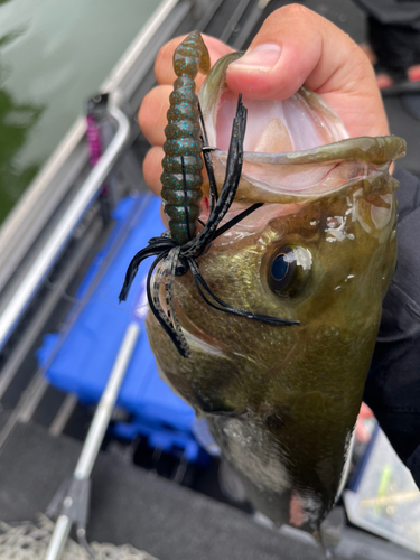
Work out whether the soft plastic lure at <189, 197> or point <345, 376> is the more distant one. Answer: point <345, 376>
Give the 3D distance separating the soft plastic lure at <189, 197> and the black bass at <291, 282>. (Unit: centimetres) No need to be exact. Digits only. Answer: 5
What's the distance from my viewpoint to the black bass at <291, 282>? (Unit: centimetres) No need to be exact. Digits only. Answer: 20
